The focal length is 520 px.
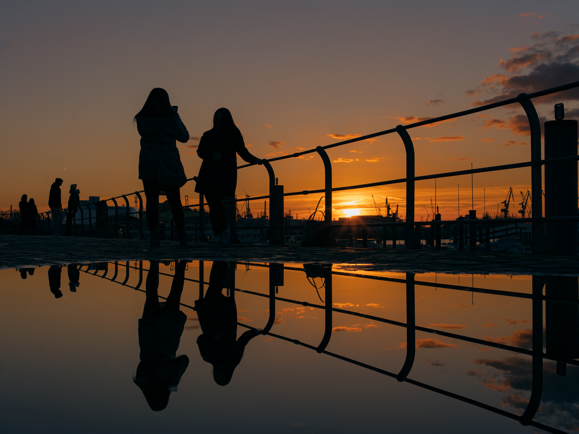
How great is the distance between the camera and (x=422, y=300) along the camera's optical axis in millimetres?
2287

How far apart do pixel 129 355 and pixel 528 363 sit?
3.33ft

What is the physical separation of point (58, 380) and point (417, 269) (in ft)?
9.31

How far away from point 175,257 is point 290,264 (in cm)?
142

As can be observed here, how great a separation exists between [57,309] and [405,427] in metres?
1.71

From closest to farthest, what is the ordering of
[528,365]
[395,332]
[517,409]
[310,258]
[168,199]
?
1. [517,409]
2. [528,365]
3. [395,332]
4. [310,258]
5. [168,199]

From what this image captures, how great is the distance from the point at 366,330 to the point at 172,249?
5.01 meters

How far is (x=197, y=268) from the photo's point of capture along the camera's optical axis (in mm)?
3971

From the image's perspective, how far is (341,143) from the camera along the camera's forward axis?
5833mm

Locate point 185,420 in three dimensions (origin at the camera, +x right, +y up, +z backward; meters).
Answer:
(-0.18, -0.36, -0.91)

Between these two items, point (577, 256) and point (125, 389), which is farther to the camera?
point (577, 256)

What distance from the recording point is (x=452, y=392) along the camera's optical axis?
3.48 feet

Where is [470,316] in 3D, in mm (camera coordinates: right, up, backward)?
(668, -368, -1896)

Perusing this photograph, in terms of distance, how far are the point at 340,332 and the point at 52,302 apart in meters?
1.39

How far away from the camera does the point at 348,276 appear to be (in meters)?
3.31

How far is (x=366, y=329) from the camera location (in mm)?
1712

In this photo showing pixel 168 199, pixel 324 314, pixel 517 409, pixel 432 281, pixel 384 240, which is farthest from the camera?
pixel 384 240

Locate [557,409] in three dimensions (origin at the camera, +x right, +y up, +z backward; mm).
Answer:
(488, -350, -929)

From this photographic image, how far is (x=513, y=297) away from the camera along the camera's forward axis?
2306 millimetres

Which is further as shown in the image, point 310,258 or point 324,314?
point 310,258

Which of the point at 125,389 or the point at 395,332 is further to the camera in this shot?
the point at 395,332

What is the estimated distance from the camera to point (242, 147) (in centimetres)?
673

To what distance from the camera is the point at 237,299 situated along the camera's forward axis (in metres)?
2.41
